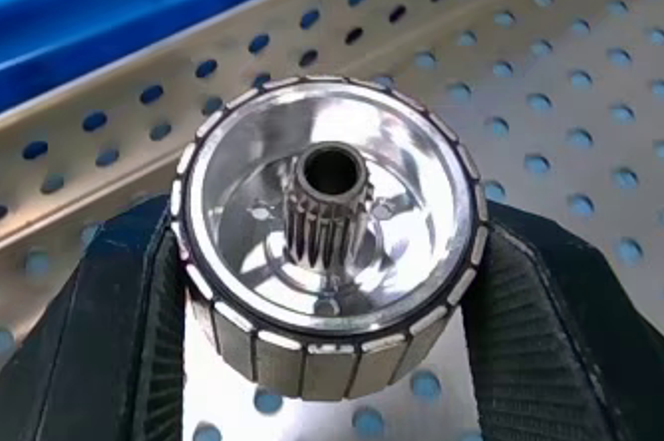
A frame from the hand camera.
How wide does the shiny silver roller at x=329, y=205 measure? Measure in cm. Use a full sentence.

For the shiny silver roller at x=329, y=205, the width is 3.3 cm.

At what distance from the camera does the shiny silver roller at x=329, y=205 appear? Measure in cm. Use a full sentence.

The image puts the shiny silver roller at x=329, y=205 at a depth of 7.6 cm.

